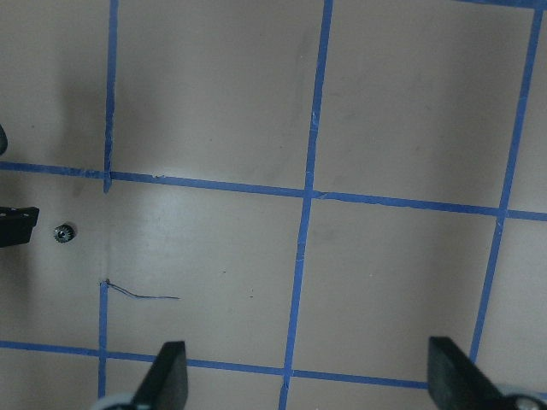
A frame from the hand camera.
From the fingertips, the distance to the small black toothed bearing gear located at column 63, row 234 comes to 43.6 centimeters.
